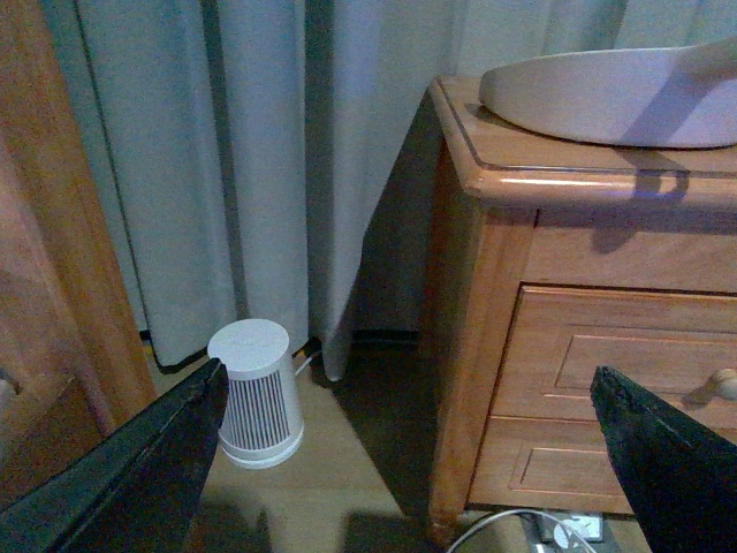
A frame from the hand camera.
Query: Tell me the distance between the camera and pixel column 624, row 282. No need to be exact.
Result: 346 millimetres
Query: Pixel column 281, row 510 or pixel column 513, row 409: which one is farther away from the camera?
Result: pixel column 281, row 510
Query: Point to the small white slatted cylinder. If it isn't there, say 'NOT_FOUND'.
Result: column 256, row 393
